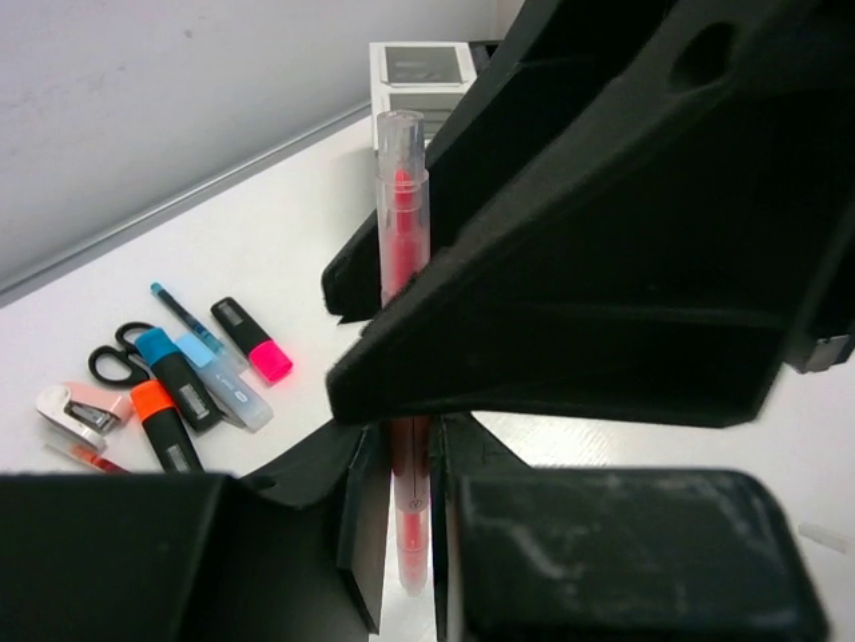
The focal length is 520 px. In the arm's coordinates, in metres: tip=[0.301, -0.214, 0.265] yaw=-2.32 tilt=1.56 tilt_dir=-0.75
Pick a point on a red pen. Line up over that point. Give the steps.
Red pen: pixel (402, 174)
Spot straight below the gripper: (410, 385)
Offset right in the picture ≈ -0.001 m
Offset up in the picture ≈ 0.002 m
Picture right, in the arm's axes = (cos(yaw), sin(yaw)) = (cos(-2.32), sin(-2.32)) = (-0.681, -0.732)
Picture up, in the arm's axes = (-sin(yaw), cos(yaw)) = (0.732, -0.681)
Move = offset right × picture right + offset up × picture up = -0.001 × (-0.681, -0.732) + 0.002 × (0.732, -0.681) = (0.002, -0.001) m
Target = tip + move = (0.301, -0.214) + (0.002, -0.001) = (0.303, -0.215) m
Distance to move = √(0.002² + (-0.001)²) = 0.002 m
Lined up before moving (within 0.02 m)? 0.002 < 0.02, so yes
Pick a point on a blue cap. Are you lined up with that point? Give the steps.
Blue cap: pixel (201, 355)
Spot straight below the gripper: (410, 385)
Offset right in the picture ≈ -0.189 m
Offset up in the picture ≈ 0.181 m
Picture right, in the arm's axes = (cos(yaw), sin(yaw)) = (cos(-2.32), sin(-2.32)) = (-0.681, -0.732)
Picture up, in the arm's axes = (-sin(yaw), cos(yaw)) = (0.732, -0.681)
Move = offset right × picture right + offset up × picture up = -0.189 × (-0.681, -0.732) + 0.181 × (0.732, -0.681) = (0.261, 0.015) m
Target = tip + move = (0.301, -0.214) + (0.261, 0.015) = (0.562, -0.199) m
Distance to move = √(0.261² + 0.015²) = 0.261 m
Lined up (within 0.02 m)? 0.261 ≥ 0.02, so no
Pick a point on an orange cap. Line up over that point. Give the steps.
Orange cap: pixel (150, 397)
Spot straight below the gripper: (410, 385)
Offset right in the picture ≈ -0.219 m
Offset up in the picture ≈ 0.139 m, after correcting for the viewing angle (in raw pixels, the point is below the landing spot)
Picture right, in the arm's axes = (cos(yaw), sin(yaw)) = (cos(-2.32), sin(-2.32)) = (-0.681, -0.732)
Picture up, in the arm's axes = (-sin(yaw), cos(yaw)) = (0.732, -0.681)
Move = offset right × picture right + offset up × picture up = -0.219 × (-0.681, -0.732) + 0.139 × (0.732, -0.681) = (0.251, 0.066) m
Target = tip + move = (0.301, -0.214) + (0.251, 0.066) = (0.552, -0.148) m
Distance to move = √(0.251² + 0.066²) = 0.260 m
Lined up before moving (within 0.02 m)? 0.260 ≥ 0.02, so no
